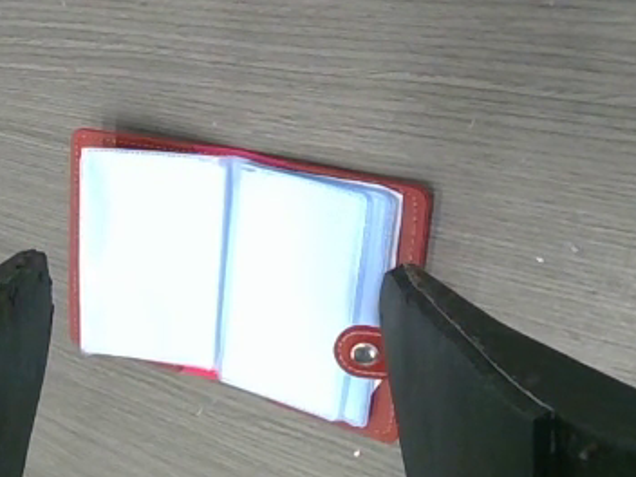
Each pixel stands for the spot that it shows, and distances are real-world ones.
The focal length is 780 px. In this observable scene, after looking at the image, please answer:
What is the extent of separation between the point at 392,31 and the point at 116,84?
13.2cm

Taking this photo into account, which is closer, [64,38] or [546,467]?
[546,467]

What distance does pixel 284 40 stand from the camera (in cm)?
29.9

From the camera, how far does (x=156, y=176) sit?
12.45 inches

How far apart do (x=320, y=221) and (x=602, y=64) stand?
110mm

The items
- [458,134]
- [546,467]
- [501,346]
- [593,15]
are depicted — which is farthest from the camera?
[458,134]

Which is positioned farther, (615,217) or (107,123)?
(107,123)

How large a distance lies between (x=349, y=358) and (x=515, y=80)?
0.360 feet

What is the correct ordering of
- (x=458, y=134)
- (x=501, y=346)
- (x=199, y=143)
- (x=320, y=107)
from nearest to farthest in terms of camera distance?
(x=501, y=346)
(x=458, y=134)
(x=320, y=107)
(x=199, y=143)

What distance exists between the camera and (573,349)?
280 millimetres

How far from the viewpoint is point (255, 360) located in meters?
0.327

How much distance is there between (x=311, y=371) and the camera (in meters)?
0.317

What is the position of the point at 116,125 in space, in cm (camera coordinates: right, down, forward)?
(-9.2, -5.1, 34.6)

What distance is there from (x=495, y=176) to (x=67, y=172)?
203mm

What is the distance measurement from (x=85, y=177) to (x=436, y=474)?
24.2 centimetres

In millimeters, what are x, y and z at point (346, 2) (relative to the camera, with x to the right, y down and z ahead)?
(10, -87, 284)

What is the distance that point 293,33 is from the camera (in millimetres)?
297

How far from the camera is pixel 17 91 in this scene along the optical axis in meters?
0.369

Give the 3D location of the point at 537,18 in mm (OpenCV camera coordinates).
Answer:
(70, -71, 258)

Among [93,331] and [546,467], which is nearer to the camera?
[546,467]

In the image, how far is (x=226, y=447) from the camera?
36.2 centimetres

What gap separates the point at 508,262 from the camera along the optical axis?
0.282 meters

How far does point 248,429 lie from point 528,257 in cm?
14.9
